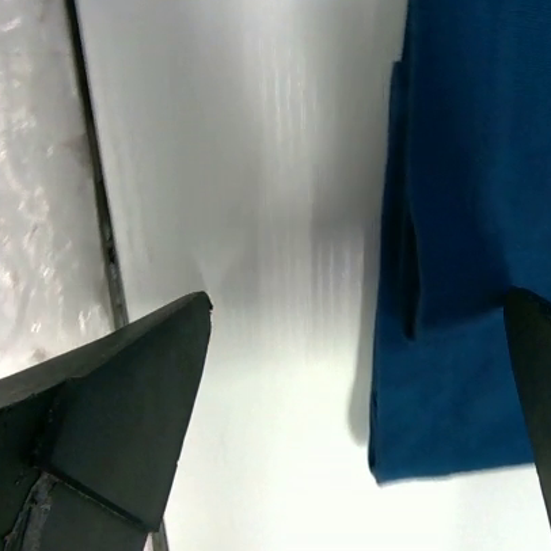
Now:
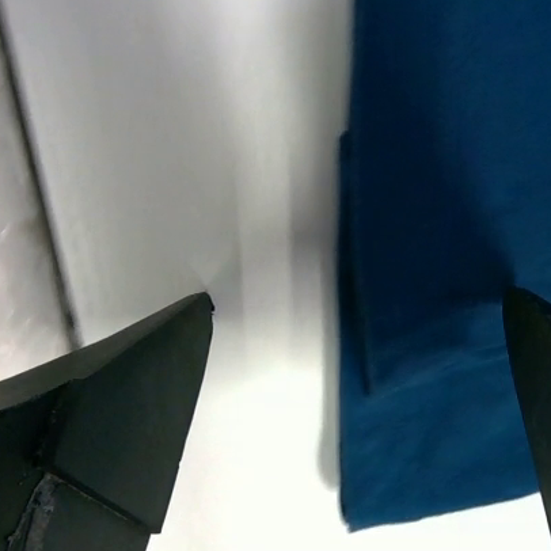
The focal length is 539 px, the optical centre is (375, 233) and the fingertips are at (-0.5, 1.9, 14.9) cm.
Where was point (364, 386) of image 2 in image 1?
[407, 330]
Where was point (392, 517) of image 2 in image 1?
[423, 470]
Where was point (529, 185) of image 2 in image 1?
out of view
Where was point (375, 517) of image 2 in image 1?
[405, 469]
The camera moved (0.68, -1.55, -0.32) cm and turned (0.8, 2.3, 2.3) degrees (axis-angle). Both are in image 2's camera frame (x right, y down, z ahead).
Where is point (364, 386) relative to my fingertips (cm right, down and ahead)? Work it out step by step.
Match in image 1: (407, 330)
Lens distortion: small
Corrected for the turn = (407, 330) rotated by (-0.8, -2.3, -2.3) degrees = (389, 337)
Shift in y = 337 − 386 = -49 px
Pixels from centre = 337 − 233 = 104 px
Depth = (focal length × move down − pixels from centre × move ahead) / shift = (539 × (-1.55) − 104 × (-0.32)) / (-49) = (-835.45 − (-33.28)) / (-49) = -802.17 / (-49) = 16.4 cm
Right of the camera = (x − centre x) × depth / focal length = (364 − 375) × 16.4 / 539 = -0.3 cm
Down from the camera = (y − centre y) × depth / focal length = (386 − 233) × 16.4 / 539 = 4.7 cm
Offset = (right, down, depth) − fingertips = (-0.3, 4.7, 16.4) − (-0.5, 1.9, 14.9) = (0.2, 2.8, 1.5) cm
Between the fingers? no
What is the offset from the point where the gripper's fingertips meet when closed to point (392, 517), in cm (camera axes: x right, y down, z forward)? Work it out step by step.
Match in image 1: (423, 470)
Lens distortion: small
Corrected for the turn = (423, 470) rotated by (-0.8, -2.3, -2.3) degrees = (411, 477)
Shift in y = 477 − 517 = -40 px
Pixels from centre = 477 − 233 = 244 px
Depth = (focal length × move down − pixels from centre × move ahead) / shift = (539 × (-1.55) − 244 × (-0.32)) / (-40) = (-835.45 − (-78.08)) / (-40) = -757.37 / (-40) = 18.9 cm
Right of the camera = (x − centre x) × depth / focal length = (392 − 375) × 18.9 / 539 = 0.6 cm
Down from the camera = (y − centre y) × depth / focal length = (517 − 233) × 18.9 / 539 = 10.0 cm
Offset = (right, down, depth) − fingertips = (0.6, 10.0, 18.9) − (-0.5, 1.9, 14.9) = (1.1, 8.1, 4.0) cm
Between the fingers? no
